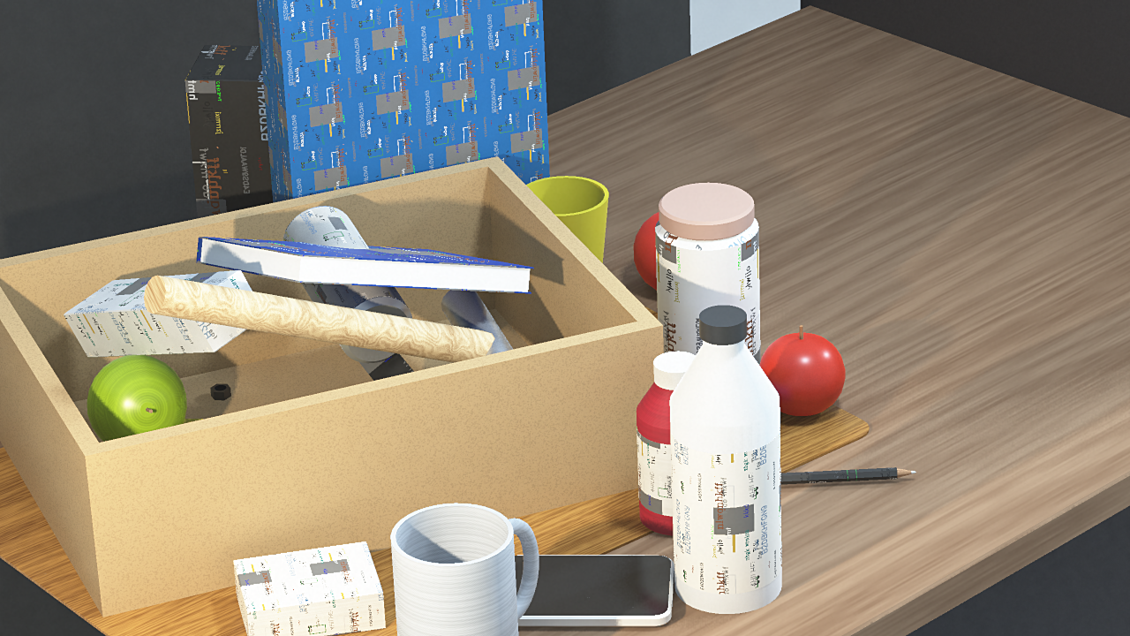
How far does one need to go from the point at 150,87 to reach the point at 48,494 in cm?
59.5

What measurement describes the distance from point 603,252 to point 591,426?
0.927ft

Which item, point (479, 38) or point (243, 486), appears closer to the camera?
point (243, 486)

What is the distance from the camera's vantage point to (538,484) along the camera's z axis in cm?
248.9

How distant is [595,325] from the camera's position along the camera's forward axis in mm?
2561

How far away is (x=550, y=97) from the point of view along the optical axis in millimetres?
3329

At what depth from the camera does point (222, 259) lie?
2517 millimetres

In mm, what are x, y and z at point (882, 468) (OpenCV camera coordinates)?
(216, 102, 2519)

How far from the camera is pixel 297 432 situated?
7.869 feet

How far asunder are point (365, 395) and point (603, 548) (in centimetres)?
19.1

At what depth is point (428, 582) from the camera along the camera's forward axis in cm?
224.4

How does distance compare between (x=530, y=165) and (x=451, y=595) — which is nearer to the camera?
(x=451, y=595)

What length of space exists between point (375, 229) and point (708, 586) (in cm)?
46.0

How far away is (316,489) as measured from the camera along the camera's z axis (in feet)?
7.948

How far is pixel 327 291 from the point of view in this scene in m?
2.542

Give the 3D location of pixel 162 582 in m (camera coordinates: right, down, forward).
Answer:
(-0.261, 0.172, 2.407)

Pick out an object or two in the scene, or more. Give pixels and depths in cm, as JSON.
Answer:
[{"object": "box", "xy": [311, 592], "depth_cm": 236.4}, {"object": "nut", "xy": [221, 391], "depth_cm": 264.7}]

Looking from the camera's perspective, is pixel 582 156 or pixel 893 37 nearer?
pixel 582 156
